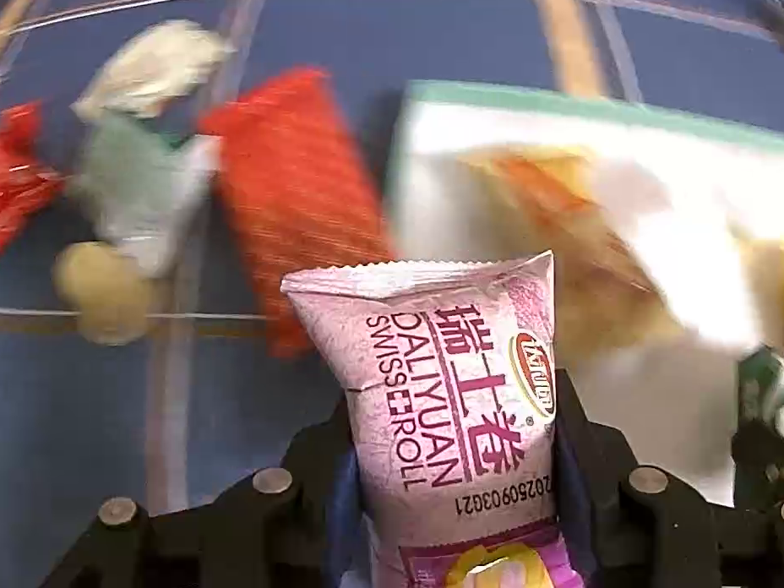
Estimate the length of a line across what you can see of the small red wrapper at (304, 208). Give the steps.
Physical size ≈ 5.9 cm
Edge pixels: (234, 231), (373, 186)
Size in the image = √((373 − 234)² + (231 − 186)²) = 146 px
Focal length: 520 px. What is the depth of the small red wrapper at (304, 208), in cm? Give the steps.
Depth = focal length × physical size ÷ size in the image = 520 × 5.9 ÷ 146 = 21.0 cm
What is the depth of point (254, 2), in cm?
29.3
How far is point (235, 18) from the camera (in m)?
0.285
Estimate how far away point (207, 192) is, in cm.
23.5
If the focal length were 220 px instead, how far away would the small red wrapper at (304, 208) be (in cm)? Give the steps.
Depth = focal length × physical size ÷ size in the image = 220 × 5.9 ÷ 146 = 8.9 cm
